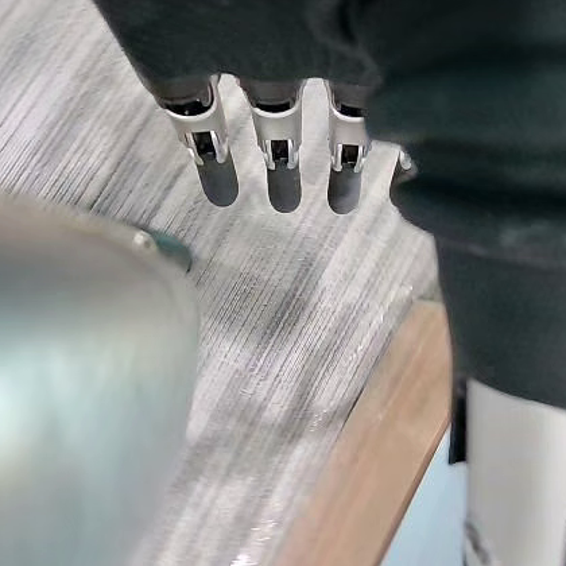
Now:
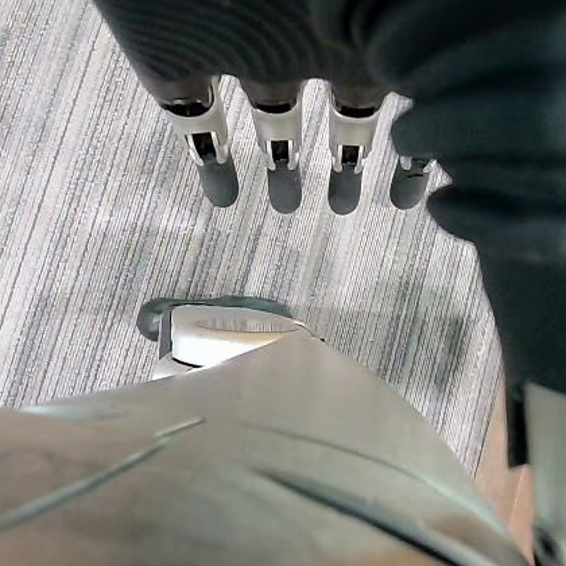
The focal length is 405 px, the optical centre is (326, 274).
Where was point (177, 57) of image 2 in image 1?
on the gripper
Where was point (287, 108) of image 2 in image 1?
on the gripper
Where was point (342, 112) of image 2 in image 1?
on the gripper
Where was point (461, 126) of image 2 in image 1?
on the gripper
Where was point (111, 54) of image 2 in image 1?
out of view
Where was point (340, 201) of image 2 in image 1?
on the gripper
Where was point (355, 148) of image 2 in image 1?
on the gripper
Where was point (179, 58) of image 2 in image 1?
on the gripper
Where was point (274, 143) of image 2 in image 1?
on the gripper
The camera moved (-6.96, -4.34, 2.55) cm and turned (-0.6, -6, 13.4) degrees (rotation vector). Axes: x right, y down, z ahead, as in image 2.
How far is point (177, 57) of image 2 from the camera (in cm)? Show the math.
In image 1: it moves with the camera, so can't triangulate
Depth ≈ 9.0 cm
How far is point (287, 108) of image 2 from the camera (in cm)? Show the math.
In image 1: it moves with the camera, so can't triangulate
Depth ≈ 14.4 cm
